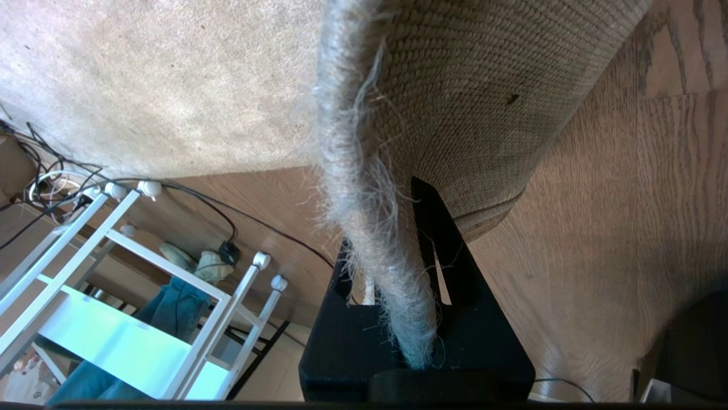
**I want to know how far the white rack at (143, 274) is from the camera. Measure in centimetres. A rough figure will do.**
181 centimeters

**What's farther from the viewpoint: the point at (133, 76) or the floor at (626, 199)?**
the point at (133, 76)

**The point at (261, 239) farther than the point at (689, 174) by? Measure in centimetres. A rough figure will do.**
59 centimeters

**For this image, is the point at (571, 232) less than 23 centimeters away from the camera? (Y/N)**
N

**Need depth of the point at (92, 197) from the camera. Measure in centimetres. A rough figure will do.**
109 centimeters

